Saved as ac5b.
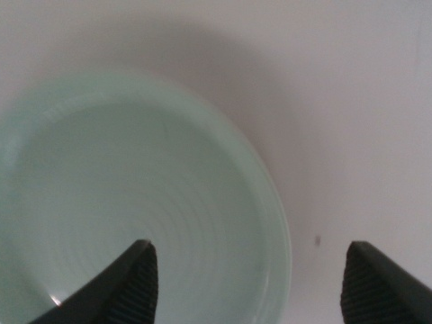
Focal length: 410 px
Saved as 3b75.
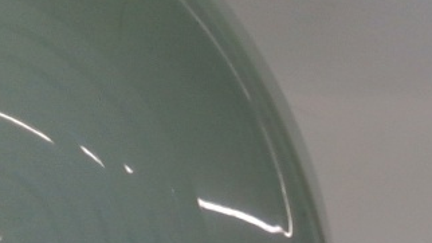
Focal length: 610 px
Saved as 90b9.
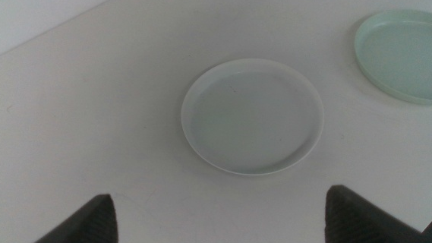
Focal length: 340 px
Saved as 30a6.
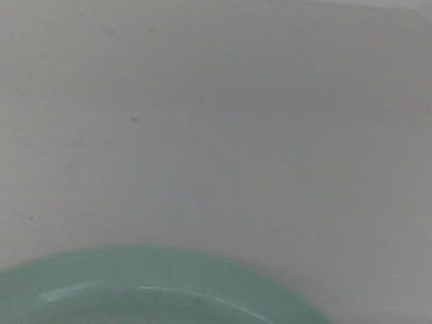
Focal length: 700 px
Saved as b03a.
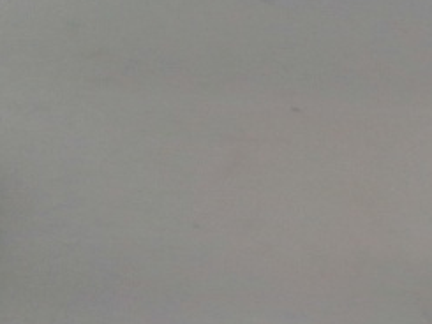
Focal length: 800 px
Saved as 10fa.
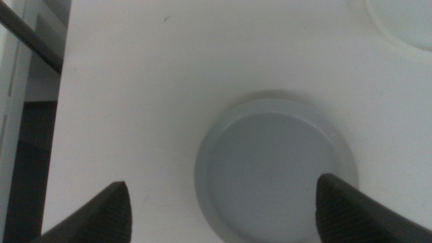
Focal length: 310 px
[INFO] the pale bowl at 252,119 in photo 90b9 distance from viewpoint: 467 mm
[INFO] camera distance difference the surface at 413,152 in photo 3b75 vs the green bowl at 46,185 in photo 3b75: 123 mm
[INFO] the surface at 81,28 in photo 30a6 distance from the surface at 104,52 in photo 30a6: 41 mm
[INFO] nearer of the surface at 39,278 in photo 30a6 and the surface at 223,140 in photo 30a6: the surface at 39,278 in photo 30a6
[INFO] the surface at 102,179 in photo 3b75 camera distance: 144 mm
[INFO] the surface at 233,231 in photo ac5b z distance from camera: 224 mm
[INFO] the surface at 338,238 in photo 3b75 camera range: 280 mm
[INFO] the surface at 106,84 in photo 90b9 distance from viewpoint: 530 mm
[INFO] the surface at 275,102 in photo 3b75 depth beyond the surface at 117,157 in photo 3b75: 155 mm
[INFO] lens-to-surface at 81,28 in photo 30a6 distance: 536 mm
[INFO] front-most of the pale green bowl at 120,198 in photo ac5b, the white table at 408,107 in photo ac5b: the white table
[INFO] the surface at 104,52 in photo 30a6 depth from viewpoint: 509 mm
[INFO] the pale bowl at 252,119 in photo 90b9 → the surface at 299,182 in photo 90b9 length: 105 mm
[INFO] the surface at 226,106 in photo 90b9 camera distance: 483 mm
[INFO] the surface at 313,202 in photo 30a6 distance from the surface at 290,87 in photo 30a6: 133 mm
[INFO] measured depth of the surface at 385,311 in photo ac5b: 89 mm
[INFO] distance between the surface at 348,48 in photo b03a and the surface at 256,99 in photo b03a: 81 mm
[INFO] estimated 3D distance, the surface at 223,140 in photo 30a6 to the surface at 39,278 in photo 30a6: 161 mm
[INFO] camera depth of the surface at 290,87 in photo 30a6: 488 mm
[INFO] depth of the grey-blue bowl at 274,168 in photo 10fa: 362 mm
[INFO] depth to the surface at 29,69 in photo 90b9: 554 mm
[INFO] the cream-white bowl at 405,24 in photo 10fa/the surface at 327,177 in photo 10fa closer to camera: the surface at 327,177 in photo 10fa
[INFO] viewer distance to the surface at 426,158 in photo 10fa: 359 mm
